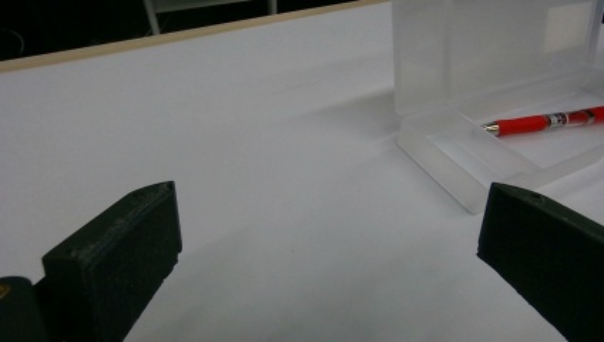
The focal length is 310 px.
Input: How far is the pen at 544,121 to the spot at 569,193? Tell me briefly.
Output: roughly 0.061 m
Input: Need depth of the spot at 248,203 from the camera. Tell me briefly.
Output: 0.175 m.
Input: Is the spot at 187,13 more in the foreground than the pen at 544,121? (yes/no)
Output: no
